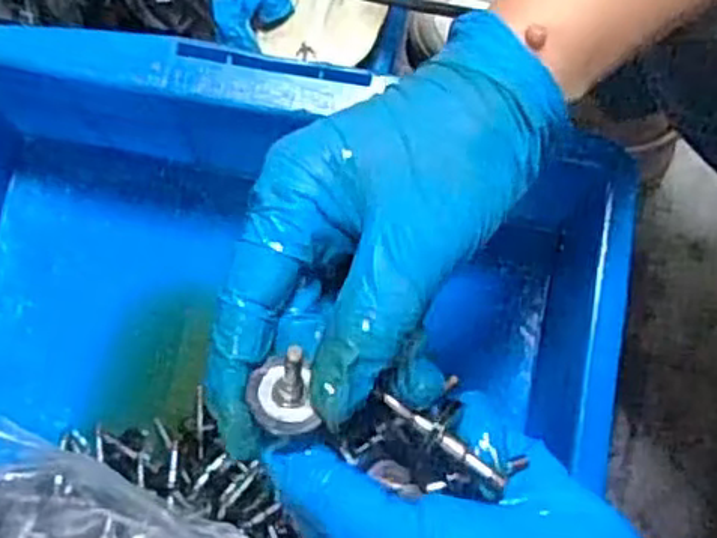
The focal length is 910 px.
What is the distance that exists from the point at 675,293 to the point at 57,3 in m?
0.53

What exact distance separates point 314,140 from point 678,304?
57.2 cm

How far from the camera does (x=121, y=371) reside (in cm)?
53.4

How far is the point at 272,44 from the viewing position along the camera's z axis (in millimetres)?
651

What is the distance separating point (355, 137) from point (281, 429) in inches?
3.37

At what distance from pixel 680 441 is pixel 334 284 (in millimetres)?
545

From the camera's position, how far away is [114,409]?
53.0 centimetres

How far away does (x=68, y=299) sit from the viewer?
1.752 ft

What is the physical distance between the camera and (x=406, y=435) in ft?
0.93

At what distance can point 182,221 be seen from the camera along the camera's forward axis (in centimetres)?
54.1

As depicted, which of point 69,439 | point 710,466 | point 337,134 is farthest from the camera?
point 710,466

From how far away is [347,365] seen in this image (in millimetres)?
252

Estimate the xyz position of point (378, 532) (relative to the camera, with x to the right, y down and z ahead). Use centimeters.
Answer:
(0.6, 7.6, 26.1)

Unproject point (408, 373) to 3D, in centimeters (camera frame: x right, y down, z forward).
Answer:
(1.5, 3.2, 27.9)

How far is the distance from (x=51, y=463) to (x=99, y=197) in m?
0.17

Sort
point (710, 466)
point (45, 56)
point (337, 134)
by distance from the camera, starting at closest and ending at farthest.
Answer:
point (337, 134), point (45, 56), point (710, 466)

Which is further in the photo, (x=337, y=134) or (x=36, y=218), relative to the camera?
(x=36, y=218)

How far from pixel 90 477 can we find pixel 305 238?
0.23 m

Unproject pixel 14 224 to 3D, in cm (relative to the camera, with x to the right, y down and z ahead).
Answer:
(-19.7, -2.5, 52.4)

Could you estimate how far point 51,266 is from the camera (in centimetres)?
53.2

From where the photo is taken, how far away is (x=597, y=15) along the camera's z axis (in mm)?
266

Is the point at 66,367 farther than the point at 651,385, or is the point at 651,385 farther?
the point at 651,385

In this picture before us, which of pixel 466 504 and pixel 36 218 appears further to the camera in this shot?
pixel 36 218
